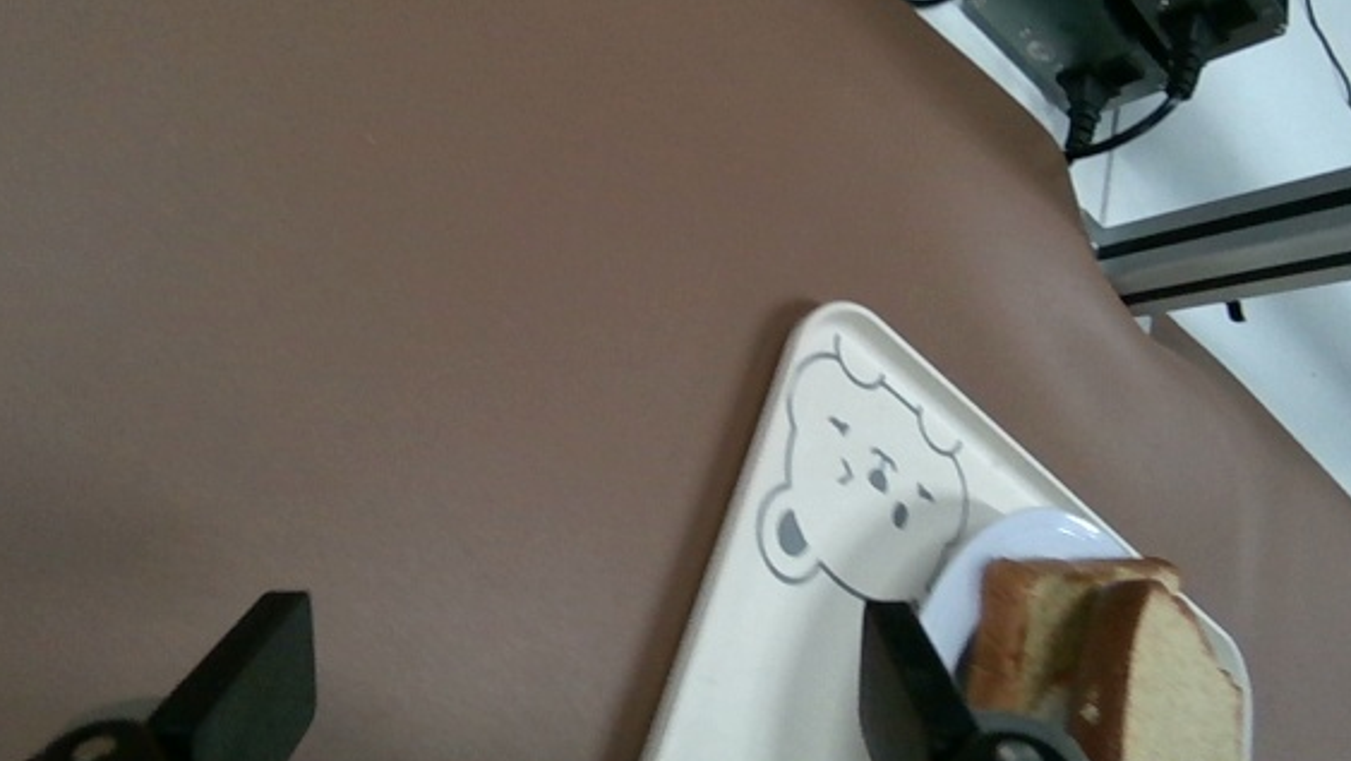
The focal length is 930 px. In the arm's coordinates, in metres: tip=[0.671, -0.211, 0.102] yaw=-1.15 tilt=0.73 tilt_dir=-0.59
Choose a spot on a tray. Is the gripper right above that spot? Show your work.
Tray: pixel (761, 723)
Going straight down, the gripper lands at: (370, 623)
Offset right in the picture ≈ 0.139 m
Offset up in the picture ≈ -0.040 m
Picture right, in the arm's axes = (cos(yaw), sin(yaw)) = (cos(-1.15), sin(-1.15)) = (0.408, -0.913)
Picture up, in the arm's axes = (-sin(yaw), cos(yaw)) = (0.913, 0.408)
Move = offset right × picture right + offset up × picture up = 0.139 × (0.408, -0.913) + (-0.040) × (0.913, 0.408) = (0.020, -0.143) m
New position = tip + move = (0.671, -0.211) + (0.020, -0.143) = (0.691, -0.354) m
Length of the move = √(0.020² + (-0.143)²) = 0.144 m
Lined up (within 0.02 m)? 0.144 ≥ 0.02, so no
